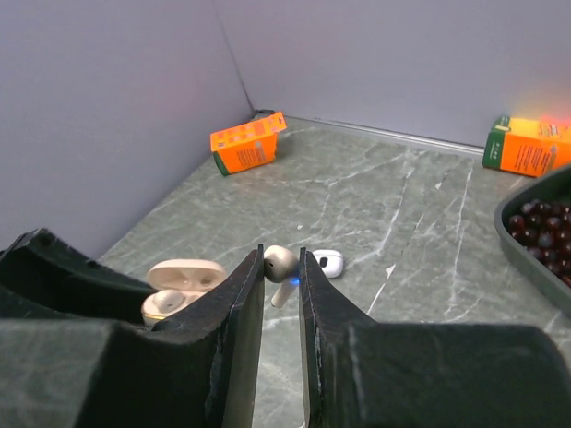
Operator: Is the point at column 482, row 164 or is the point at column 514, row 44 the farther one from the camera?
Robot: point at column 482, row 164
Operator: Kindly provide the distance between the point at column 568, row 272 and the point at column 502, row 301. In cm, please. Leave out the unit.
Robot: 8.3
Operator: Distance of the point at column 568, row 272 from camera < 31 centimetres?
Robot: No.
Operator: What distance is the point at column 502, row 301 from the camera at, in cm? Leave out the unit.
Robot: 46.4
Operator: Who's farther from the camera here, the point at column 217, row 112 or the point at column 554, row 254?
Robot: point at column 217, row 112
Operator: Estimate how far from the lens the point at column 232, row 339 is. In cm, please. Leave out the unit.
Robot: 7.2
